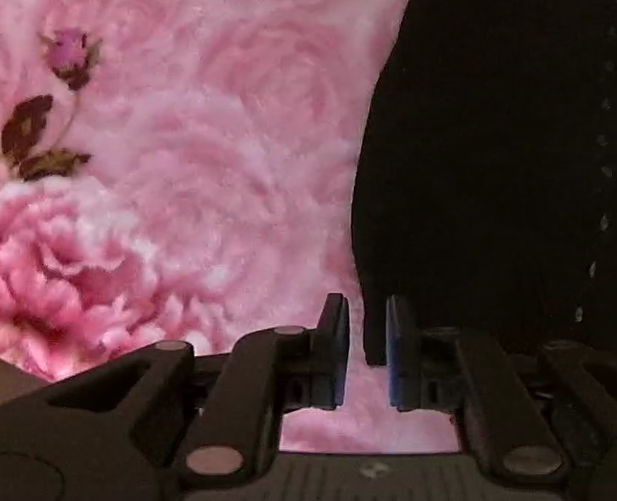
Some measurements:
**From where this photo was taken, how far away is the spot at pixel (x=576, y=313) in inches? Leave out the unit.**
14.9

**From where this photo was taken, how far away is the spot at pixel (x=2, y=237) in inches? Leave out the unit.**
12.2

**From where this photo was taken, how far away is the spot at pixel (x=135, y=93) in inches? Leave out the unit.**
13.5

**From where this photo was taken, how far away is the spot at pixel (x=238, y=133) in inches? Leave out the unit.**
14.0

